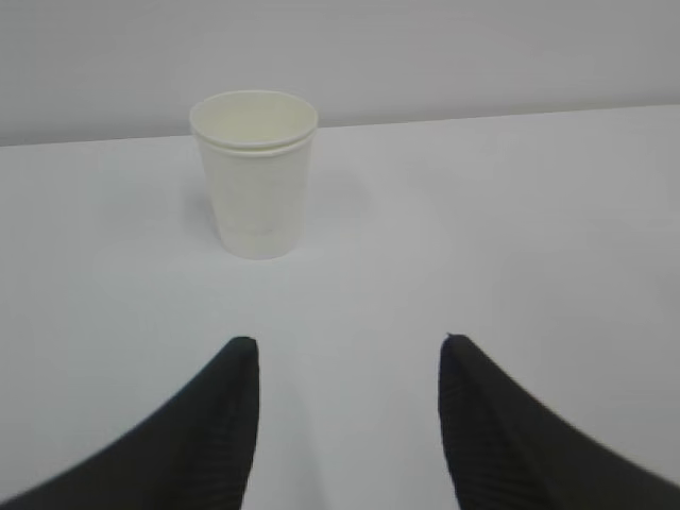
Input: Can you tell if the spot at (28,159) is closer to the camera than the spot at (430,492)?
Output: no
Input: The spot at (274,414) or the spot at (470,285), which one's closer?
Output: the spot at (274,414)
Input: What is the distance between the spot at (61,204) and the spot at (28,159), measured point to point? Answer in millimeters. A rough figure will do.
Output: 76 millimetres
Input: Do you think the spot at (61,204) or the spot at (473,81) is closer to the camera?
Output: the spot at (61,204)
